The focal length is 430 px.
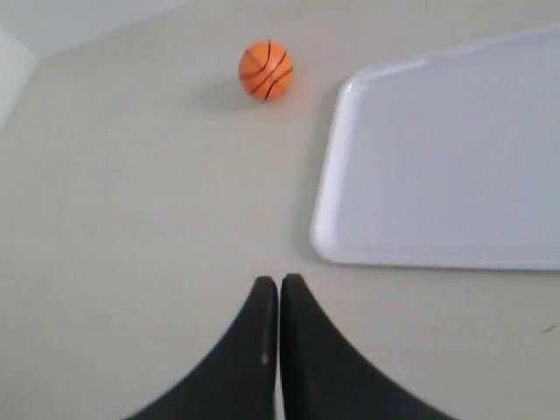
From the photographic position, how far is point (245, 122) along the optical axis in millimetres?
495

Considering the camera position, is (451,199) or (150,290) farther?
(150,290)

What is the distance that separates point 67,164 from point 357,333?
0.55m

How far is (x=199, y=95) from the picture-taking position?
0.57 m

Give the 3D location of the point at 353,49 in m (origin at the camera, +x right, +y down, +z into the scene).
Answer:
(0.079, -0.149, 0.453)

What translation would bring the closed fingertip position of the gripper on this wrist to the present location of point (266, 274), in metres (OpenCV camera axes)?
(-0.010, 0.041, 0.261)

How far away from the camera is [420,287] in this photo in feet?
1.00

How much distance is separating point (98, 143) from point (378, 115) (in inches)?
17.71

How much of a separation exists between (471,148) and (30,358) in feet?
1.67

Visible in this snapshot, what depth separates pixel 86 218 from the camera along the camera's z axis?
57.5cm

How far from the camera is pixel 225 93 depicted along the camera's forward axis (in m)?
0.54

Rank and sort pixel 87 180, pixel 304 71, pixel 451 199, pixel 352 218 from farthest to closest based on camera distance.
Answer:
pixel 87 180 > pixel 304 71 > pixel 352 218 > pixel 451 199

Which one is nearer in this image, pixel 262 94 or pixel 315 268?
pixel 315 268

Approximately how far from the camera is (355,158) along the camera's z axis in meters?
0.39

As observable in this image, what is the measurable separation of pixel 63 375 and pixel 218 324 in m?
0.20

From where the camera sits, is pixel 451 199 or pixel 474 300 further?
pixel 451 199

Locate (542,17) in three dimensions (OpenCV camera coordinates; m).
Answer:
(0.213, -0.141, 0.351)

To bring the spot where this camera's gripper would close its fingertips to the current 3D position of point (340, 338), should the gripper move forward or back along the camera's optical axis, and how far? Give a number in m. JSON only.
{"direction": "back", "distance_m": 0.035}

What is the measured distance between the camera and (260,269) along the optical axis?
0.39 meters

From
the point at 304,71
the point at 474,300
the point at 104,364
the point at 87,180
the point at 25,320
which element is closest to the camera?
the point at 474,300

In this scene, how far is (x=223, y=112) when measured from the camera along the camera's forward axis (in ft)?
1.73

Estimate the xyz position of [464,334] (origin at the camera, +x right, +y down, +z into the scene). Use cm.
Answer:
(11.8, 9.1, 27.8)

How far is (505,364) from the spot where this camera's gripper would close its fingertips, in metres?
0.21

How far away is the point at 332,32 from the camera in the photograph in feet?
1.59

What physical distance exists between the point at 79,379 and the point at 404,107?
0.41m

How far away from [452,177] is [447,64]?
0.11 m

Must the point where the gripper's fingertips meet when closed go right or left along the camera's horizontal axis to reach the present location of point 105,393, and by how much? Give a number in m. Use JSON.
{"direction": "left", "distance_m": 0.162}
